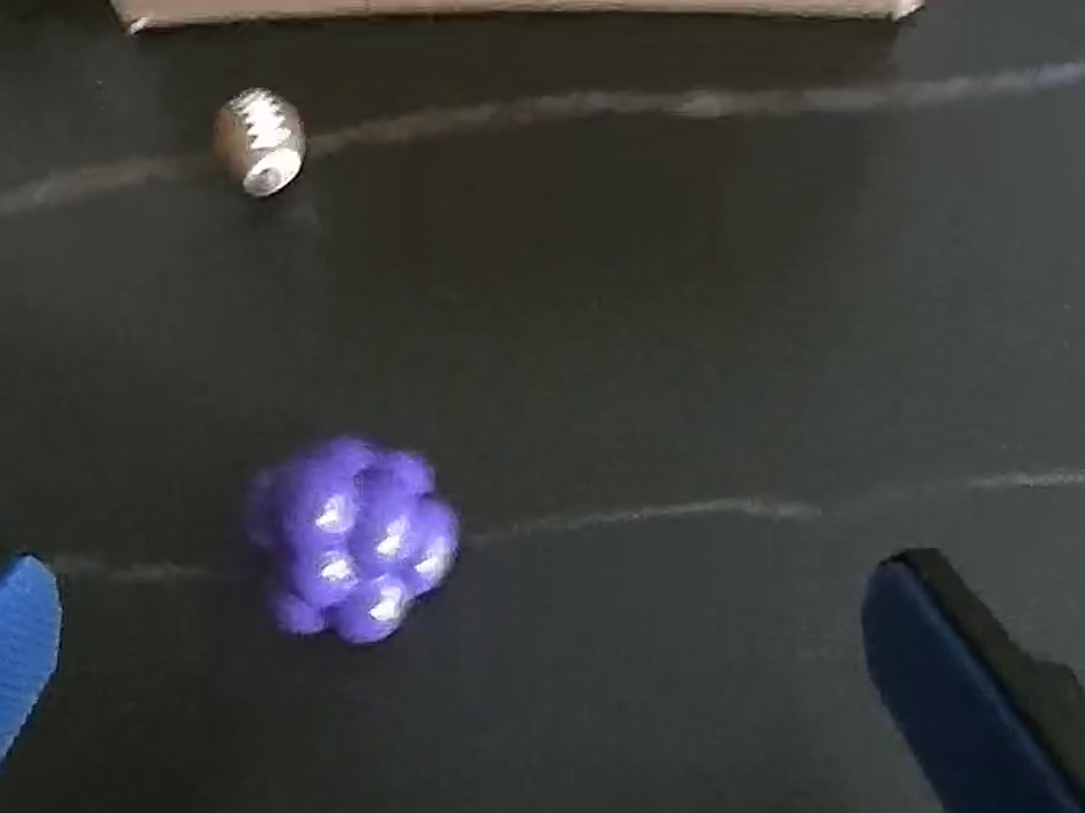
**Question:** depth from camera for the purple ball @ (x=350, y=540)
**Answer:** 16.5 centimeters

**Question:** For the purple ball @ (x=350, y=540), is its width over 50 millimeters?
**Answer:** No

